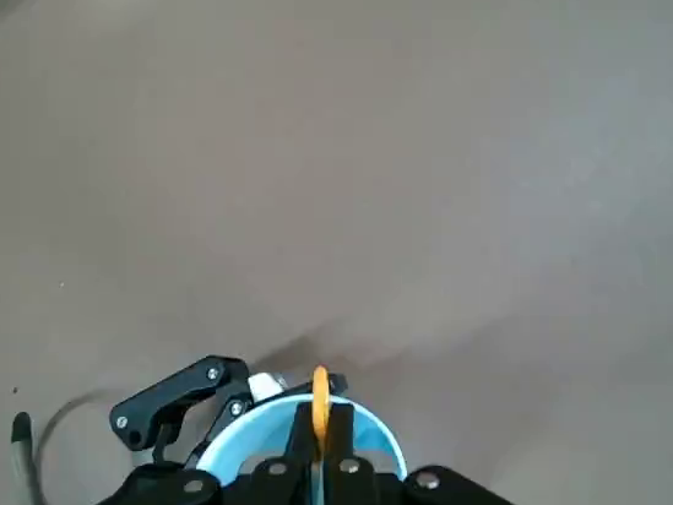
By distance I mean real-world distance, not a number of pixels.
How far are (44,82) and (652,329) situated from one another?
42.1cm

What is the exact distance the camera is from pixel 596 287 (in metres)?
0.230

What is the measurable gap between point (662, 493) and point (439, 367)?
112 mm

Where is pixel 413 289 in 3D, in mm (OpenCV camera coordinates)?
(42, 20, 254)

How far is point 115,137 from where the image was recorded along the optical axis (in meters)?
0.327

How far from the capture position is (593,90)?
0.818 ft

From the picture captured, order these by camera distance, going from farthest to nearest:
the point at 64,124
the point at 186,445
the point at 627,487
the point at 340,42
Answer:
the point at 64,124
the point at 340,42
the point at 186,445
the point at 627,487

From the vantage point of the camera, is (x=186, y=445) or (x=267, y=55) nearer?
(x=186, y=445)

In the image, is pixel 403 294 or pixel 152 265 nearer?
pixel 403 294

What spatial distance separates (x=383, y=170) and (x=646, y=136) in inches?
5.44

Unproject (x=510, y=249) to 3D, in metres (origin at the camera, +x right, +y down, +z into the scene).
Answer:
(0.091, -0.002, 0.244)

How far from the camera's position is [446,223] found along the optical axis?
256 millimetres

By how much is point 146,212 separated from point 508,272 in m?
0.223

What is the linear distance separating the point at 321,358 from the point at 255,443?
0.235 feet

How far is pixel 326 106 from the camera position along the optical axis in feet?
0.950

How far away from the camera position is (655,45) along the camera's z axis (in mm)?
245

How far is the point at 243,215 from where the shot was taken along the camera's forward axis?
0.289 meters

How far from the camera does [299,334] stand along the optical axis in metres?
0.265

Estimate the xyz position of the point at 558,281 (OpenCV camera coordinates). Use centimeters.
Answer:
(11.2, 1.5, 23.5)

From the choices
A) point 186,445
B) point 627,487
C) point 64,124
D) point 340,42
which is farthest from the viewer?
point 64,124

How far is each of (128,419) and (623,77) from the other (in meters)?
0.301

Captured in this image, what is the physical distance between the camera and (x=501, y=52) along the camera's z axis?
0.267 meters

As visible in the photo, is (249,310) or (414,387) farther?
(249,310)
